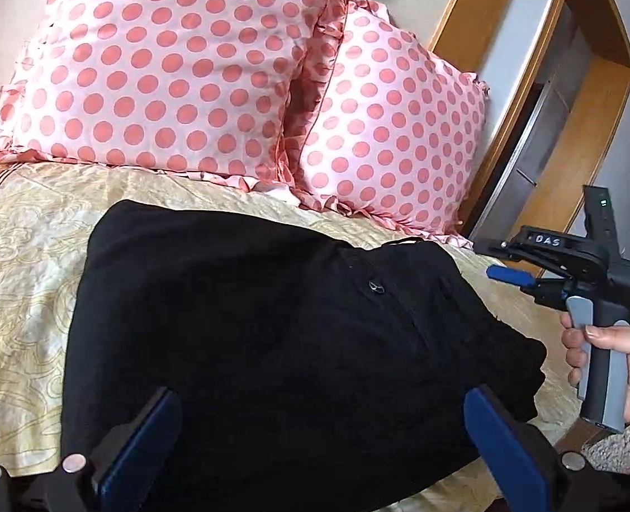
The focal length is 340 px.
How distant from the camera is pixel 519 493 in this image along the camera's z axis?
5.9cm

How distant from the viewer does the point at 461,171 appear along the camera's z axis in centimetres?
66.8

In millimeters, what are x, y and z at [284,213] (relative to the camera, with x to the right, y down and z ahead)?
(-42, -59, 472)

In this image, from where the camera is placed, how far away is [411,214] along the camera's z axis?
2.131 ft

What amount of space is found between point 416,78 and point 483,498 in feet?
2.052

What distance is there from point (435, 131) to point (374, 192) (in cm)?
17.6

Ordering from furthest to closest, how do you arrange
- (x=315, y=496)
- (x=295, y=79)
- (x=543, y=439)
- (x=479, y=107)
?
(x=479, y=107), (x=295, y=79), (x=315, y=496), (x=543, y=439)

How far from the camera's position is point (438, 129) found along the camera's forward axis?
603 mm

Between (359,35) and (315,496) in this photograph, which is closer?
(315,496)

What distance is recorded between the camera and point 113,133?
1.267 feet

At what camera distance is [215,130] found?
455mm

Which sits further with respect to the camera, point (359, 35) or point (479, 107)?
point (479, 107)

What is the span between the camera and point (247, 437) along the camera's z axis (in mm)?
136

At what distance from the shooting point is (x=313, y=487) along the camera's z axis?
0.123 metres

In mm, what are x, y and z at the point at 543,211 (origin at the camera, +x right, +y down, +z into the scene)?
(1246, -282, 1580)

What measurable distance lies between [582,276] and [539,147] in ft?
5.600

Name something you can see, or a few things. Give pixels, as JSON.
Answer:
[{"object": "black pants", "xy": [282, 355]}]

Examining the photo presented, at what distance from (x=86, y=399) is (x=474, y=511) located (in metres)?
0.221
